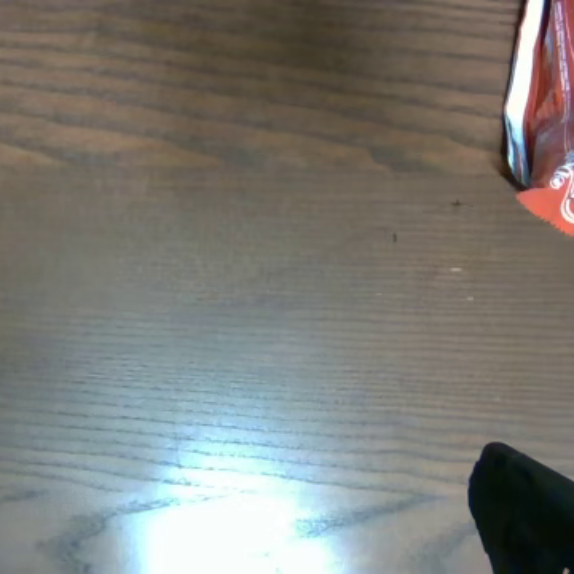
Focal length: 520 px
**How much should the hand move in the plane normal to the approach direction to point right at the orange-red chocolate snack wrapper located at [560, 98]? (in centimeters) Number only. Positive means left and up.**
[-17.9, 4.3]

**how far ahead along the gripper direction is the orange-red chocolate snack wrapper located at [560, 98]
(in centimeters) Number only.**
21.8

